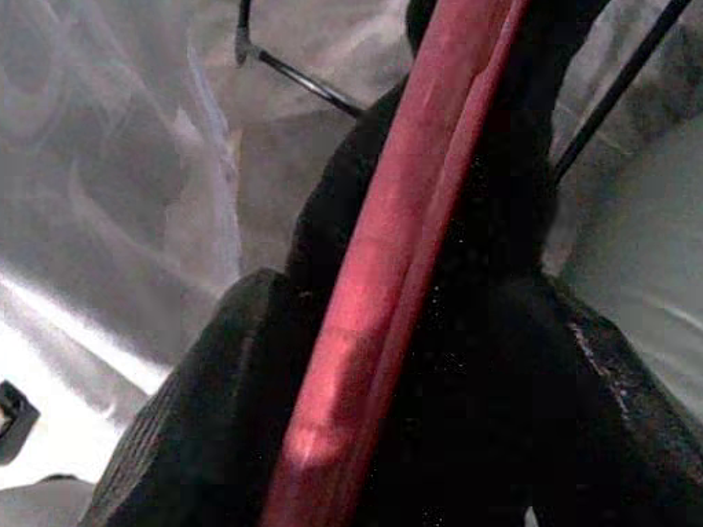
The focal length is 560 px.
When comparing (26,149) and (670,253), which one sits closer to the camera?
(26,149)

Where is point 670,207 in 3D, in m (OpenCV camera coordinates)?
(0.238, -0.042, 0.409)

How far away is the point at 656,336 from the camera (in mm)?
382

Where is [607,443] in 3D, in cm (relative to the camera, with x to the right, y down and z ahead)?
(2.9, 2.0, 6.2)

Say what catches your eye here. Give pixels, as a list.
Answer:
- red hanger [399, 237]

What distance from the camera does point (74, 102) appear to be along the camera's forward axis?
270 mm

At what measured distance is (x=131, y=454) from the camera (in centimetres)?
6.2

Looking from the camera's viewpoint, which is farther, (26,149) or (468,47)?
(26,149)

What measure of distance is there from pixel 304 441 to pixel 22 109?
23.4 centimetres

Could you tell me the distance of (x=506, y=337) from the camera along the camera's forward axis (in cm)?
8.3

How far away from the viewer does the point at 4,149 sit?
0.23 metres

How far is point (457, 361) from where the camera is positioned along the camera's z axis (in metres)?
0.09

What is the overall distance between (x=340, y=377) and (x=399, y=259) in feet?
0.06

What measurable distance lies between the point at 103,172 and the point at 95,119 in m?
0.03

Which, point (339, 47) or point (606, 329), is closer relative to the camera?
point (606, 329)

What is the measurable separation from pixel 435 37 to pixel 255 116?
0.83 metres

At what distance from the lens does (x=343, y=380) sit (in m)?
0.07

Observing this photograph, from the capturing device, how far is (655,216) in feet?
1.35
